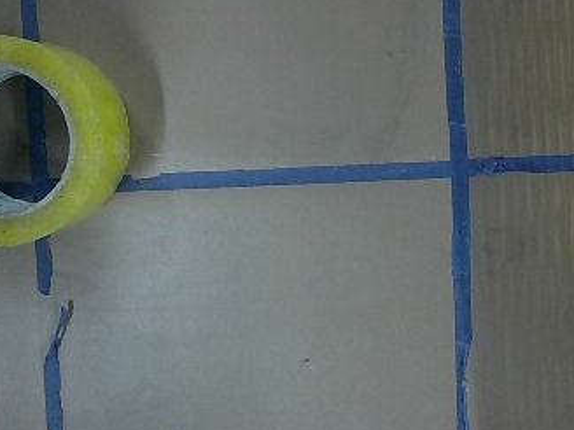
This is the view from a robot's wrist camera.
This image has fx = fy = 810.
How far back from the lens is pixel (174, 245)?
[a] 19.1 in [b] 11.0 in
[a]
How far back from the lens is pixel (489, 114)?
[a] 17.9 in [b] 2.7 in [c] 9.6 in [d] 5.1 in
[a]
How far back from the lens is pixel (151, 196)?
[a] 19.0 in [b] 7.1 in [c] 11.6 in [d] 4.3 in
[a]
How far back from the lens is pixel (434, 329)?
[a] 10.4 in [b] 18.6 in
[b]
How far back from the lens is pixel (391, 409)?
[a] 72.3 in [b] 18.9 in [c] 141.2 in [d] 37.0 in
[b]
